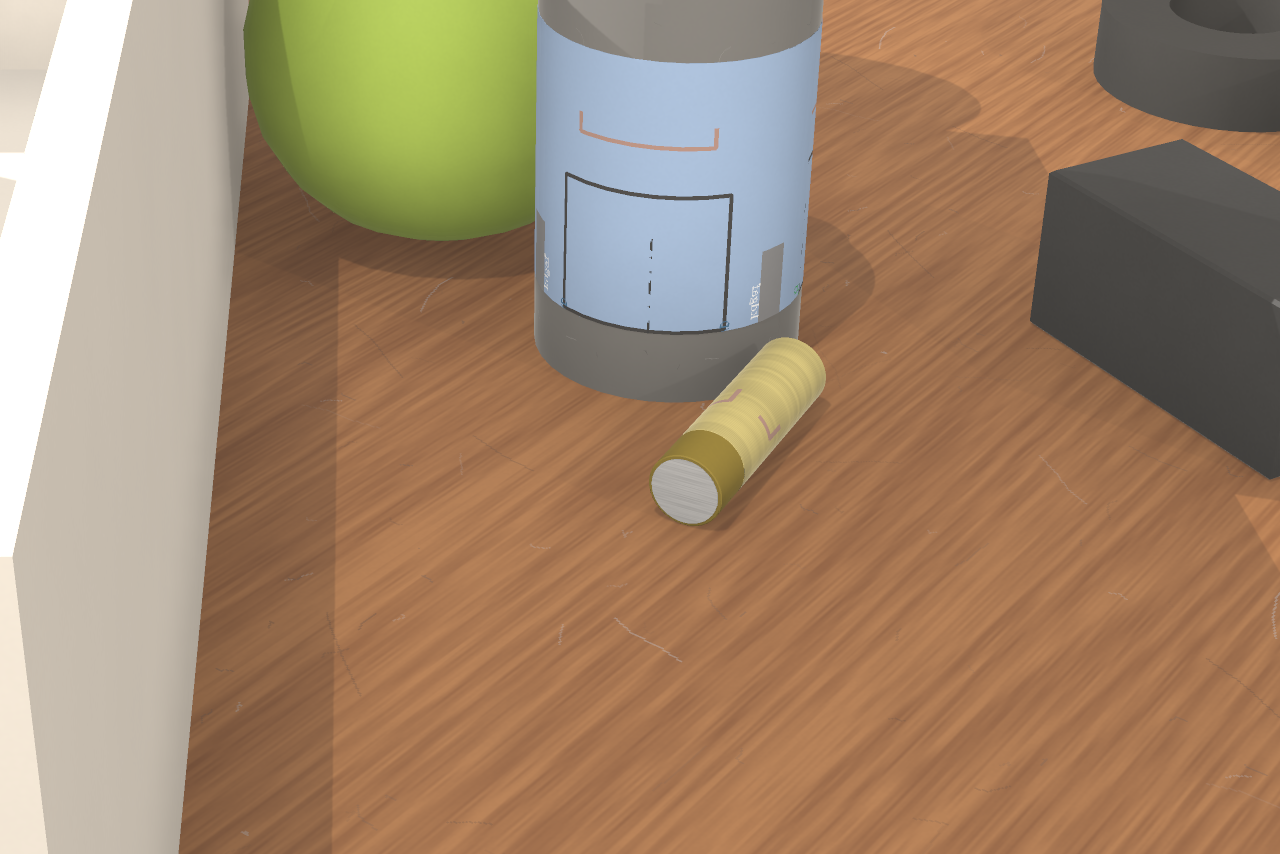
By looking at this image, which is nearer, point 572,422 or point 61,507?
point 61,507

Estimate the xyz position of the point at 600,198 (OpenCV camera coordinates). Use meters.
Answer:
(-0.007, -0.043, 0.451)

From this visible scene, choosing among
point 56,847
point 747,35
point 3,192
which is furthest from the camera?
point 3,192

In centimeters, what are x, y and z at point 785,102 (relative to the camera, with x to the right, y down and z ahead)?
(2.7, -6.0, 44.6)

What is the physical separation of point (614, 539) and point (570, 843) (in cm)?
8.2

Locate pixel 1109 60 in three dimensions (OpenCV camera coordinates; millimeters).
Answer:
(118, -92, 607)

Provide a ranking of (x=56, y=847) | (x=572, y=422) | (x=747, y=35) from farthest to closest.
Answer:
(x=572, y=422) → (x=747, y=35) → (x=56, y=847)

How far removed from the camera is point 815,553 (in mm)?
425

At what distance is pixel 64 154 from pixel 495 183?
0.729 ft

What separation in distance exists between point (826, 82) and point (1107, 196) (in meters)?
0.149

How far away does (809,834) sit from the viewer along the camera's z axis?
14.18 inches

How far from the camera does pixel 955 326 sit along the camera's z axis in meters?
0.500

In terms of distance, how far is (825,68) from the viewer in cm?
61.8

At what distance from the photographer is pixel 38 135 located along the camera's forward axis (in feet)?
0.911

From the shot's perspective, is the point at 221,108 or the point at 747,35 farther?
the point at 221,108

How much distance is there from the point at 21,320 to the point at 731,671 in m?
0.180

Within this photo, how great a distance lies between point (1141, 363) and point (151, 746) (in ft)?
0.763

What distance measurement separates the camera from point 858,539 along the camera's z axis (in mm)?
430

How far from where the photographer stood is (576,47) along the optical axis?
1.444 ft

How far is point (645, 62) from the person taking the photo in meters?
0.434

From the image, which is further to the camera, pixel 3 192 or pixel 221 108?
pixel 3 192

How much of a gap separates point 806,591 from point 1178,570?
67 millimetres

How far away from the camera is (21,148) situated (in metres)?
0.553
